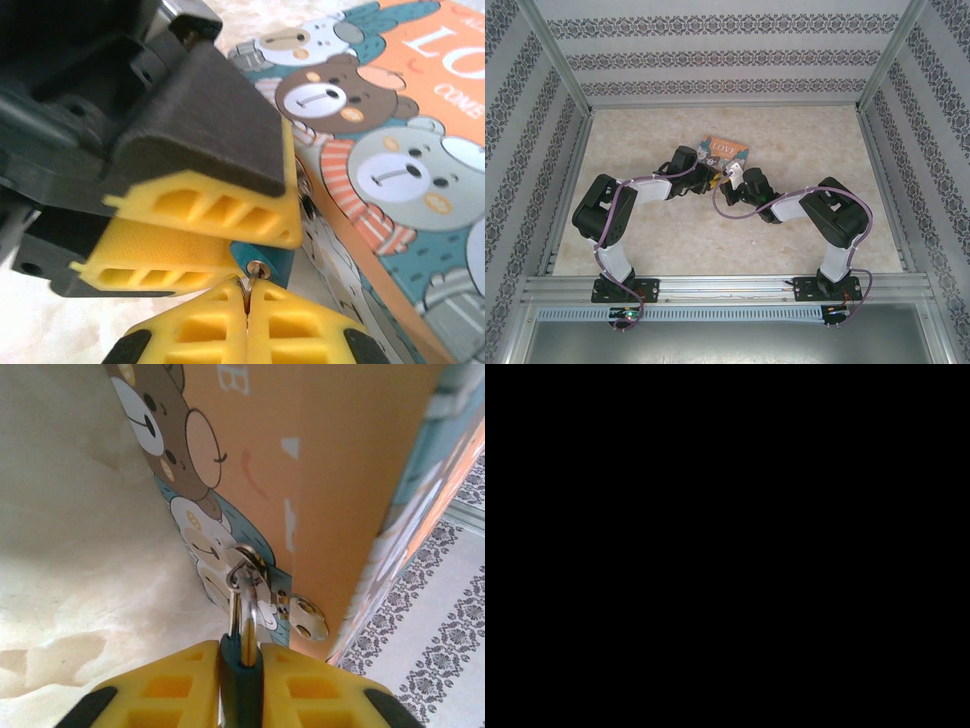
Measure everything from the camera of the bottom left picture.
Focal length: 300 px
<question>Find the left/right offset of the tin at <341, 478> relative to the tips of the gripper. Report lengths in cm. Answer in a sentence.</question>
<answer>The lateral move that lines the hand up with the tin at <341, 478> is 1.6 cm to the right.</answer>
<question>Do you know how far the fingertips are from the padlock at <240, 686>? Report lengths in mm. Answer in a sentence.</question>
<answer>The gap between the jaw tips and the padlock at <240, 686> is about 21 mm.</answer>
